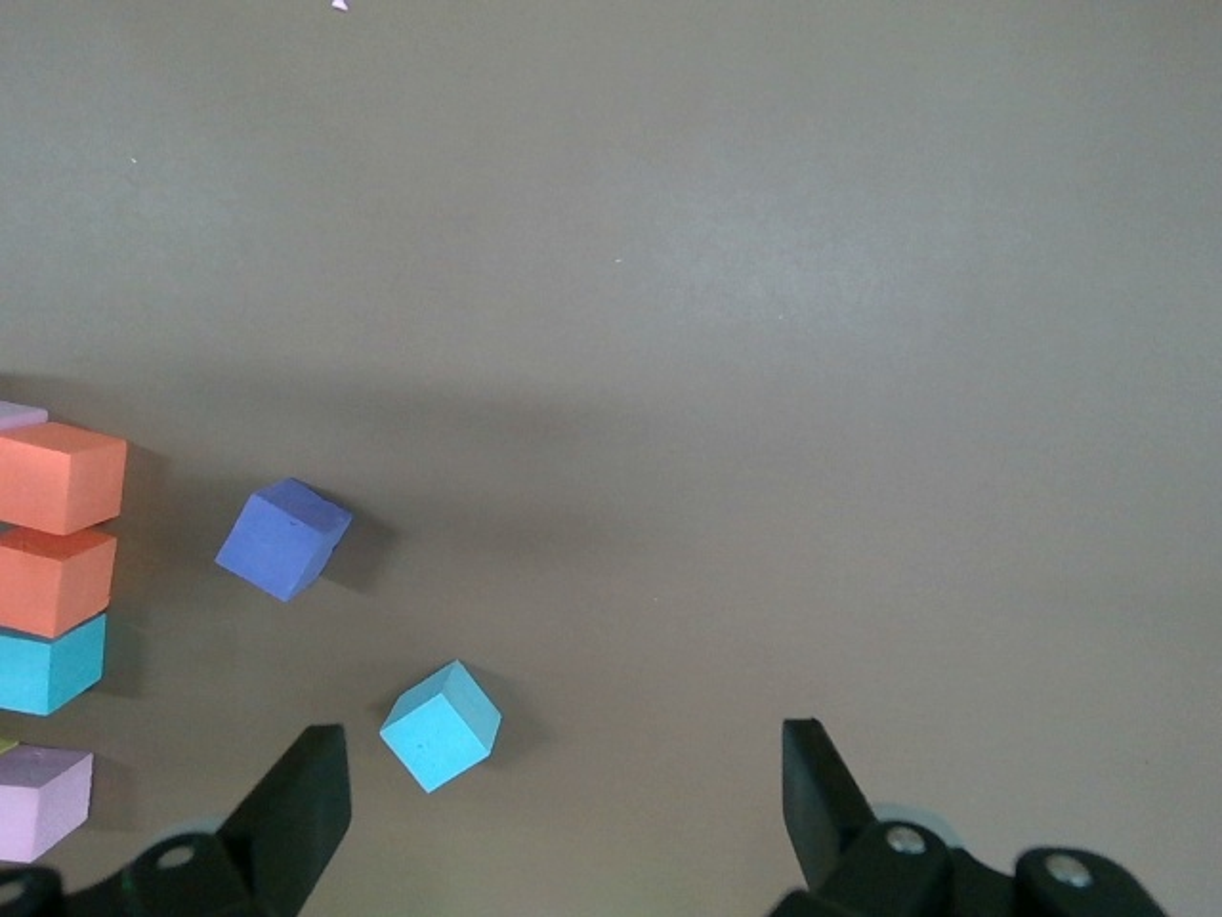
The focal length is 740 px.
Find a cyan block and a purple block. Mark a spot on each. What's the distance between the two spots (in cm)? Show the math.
Cyan block: at (440, 730), depth ≈ 54.3 cm
Purple block: at (44, 782), depth ≈ 57.0 cm
Offset in the image plane ≈ 31.9 cm
Depth offset = 57.0 − 54.3 = 2.7 cm
Total distance = √(offset in the image plane² + depth offset²) = √(31.9² + 2.7²) = 32.0 cm
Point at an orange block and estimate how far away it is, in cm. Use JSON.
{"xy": [62, 472], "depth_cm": 50.9}
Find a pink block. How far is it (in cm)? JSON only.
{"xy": [14, 415], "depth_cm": 53.4}
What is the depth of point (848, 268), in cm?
52.7
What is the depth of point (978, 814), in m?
0.60
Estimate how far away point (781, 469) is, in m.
0.56
